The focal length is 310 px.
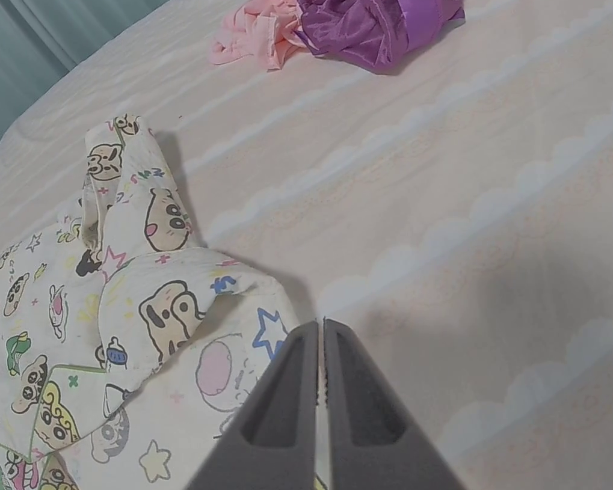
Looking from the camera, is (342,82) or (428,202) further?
(342,82)

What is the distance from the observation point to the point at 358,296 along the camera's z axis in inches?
5.95

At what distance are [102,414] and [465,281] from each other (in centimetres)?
21.7

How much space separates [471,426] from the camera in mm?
111

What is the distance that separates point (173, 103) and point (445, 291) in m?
0.339

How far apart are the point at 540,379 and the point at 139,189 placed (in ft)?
0.812

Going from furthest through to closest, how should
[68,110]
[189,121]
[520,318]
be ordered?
1. [68,110]
2. [189,121]
3. [520,318]

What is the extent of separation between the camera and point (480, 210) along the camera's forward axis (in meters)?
0.142

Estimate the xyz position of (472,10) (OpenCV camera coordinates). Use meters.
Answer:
(0.153, -0.202, 0.204)

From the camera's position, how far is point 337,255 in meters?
0.164

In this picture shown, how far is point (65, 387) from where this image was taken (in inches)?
6.75

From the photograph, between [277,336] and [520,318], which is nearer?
[520,318]

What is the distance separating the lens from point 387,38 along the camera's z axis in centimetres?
18.4

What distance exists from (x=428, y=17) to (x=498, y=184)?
0.457 feet

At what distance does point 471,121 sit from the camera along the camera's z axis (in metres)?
0.163

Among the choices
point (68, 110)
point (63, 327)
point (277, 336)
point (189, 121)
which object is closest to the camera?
point (277, 336)

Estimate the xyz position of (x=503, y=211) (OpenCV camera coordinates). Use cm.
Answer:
(9.7, -1.2, 13.7)

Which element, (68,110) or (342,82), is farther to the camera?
(68,110)

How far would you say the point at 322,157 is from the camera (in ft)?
0.643

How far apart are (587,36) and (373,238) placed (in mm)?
231

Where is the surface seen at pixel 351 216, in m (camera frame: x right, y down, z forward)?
(0.024, -0.015, 0.170)

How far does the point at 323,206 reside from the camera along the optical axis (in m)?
0.180

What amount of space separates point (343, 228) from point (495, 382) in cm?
10.3
